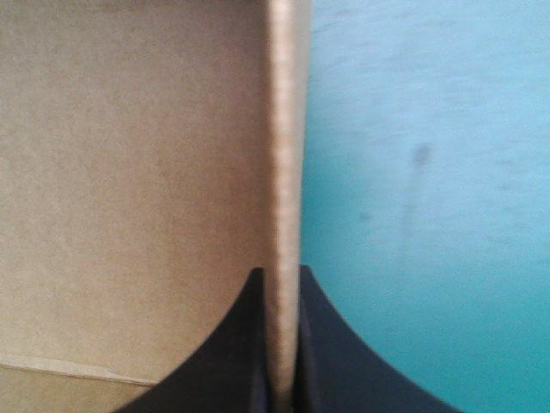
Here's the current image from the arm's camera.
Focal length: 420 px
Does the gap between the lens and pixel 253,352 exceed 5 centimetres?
Yes.
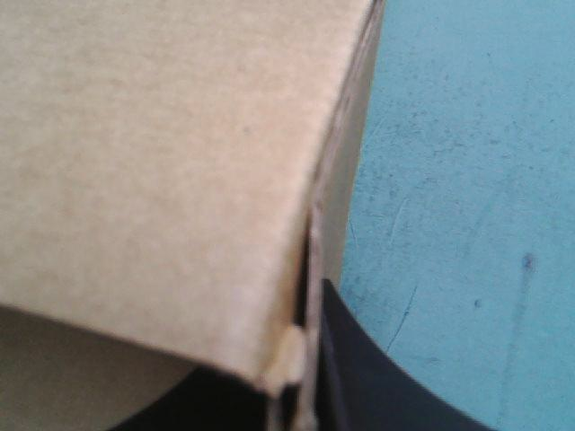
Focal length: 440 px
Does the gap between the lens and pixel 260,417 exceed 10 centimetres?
No.
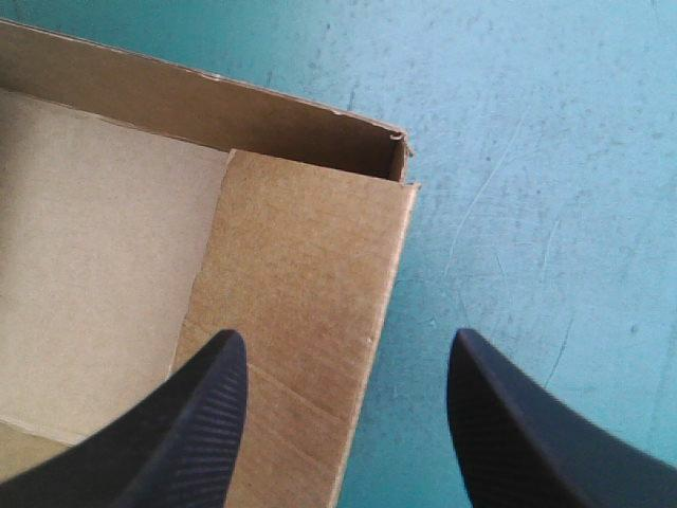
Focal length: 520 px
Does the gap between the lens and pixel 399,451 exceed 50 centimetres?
No.
